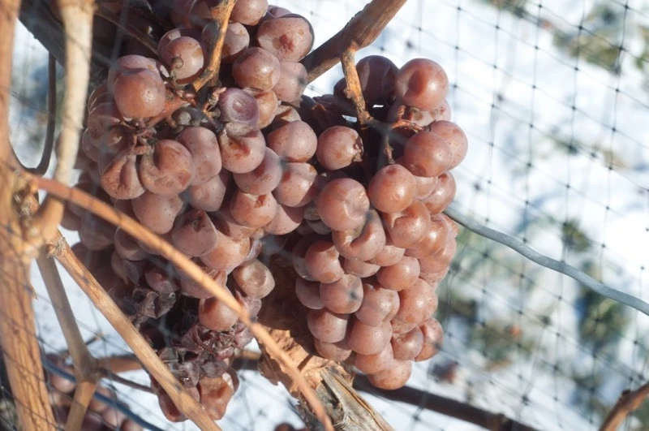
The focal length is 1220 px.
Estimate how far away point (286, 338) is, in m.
0.38
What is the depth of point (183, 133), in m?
0.32
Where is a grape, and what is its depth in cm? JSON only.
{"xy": [202, 153], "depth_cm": 31.2}
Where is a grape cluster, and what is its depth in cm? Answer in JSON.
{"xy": [380, 221], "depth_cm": 33.2}
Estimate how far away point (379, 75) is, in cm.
34.5
